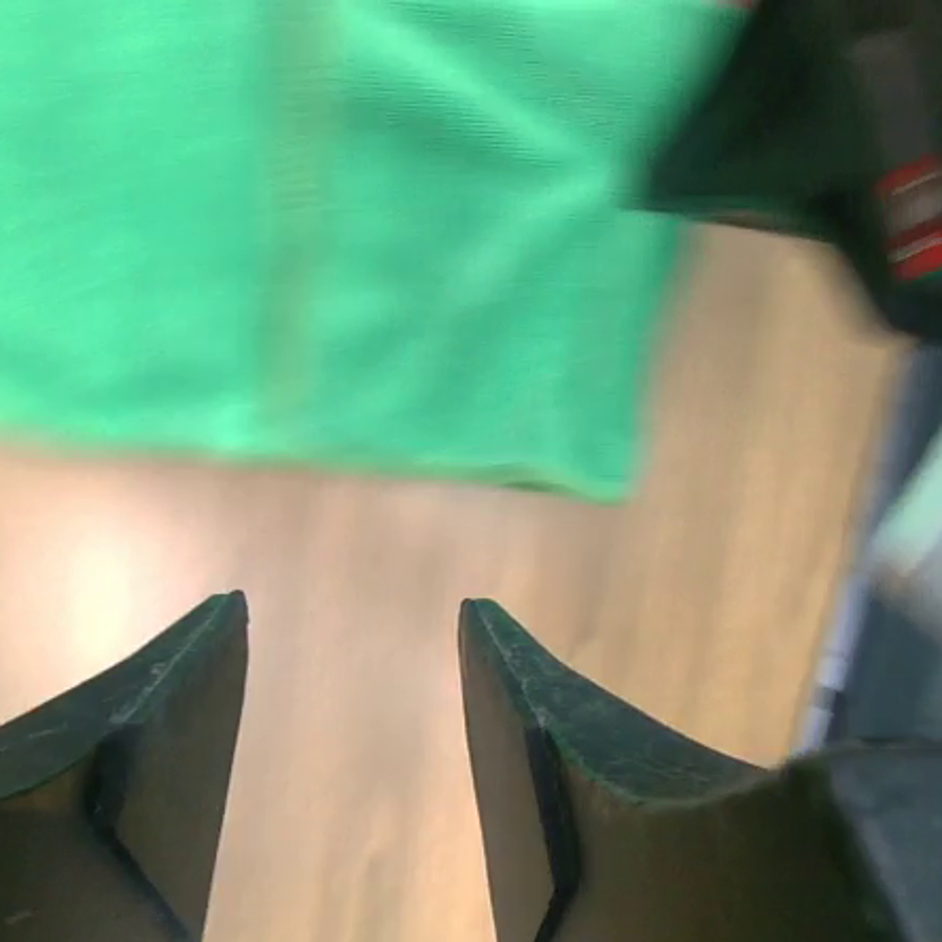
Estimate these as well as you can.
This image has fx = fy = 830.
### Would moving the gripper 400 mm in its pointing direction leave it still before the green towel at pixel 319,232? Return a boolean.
false

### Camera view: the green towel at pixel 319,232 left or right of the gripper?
left

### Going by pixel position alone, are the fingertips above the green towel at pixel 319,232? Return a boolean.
false

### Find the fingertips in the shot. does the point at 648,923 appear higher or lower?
lower

